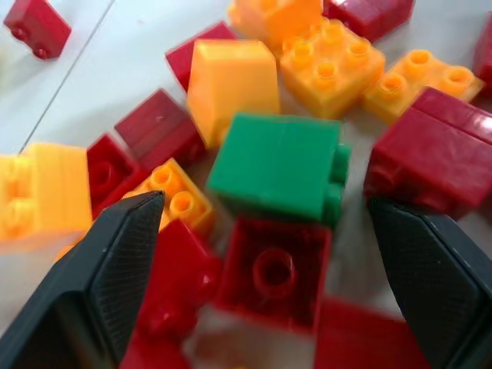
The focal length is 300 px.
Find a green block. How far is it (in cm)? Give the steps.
Position in the image: (280, 167)
Edge pixels: (216, 158), (346, 174)
Size in pixels = sqrt((346 - 216)^2 + (174 - 158)^2) = 131 px
Physical size: about 4.2 cm
Distance from the camera = focal length * physical size / size in pixels = 300 * 4.2 / 131 = 9.6 cm
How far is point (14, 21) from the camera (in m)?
0.213
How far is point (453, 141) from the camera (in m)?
0.083
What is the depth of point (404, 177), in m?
0.086
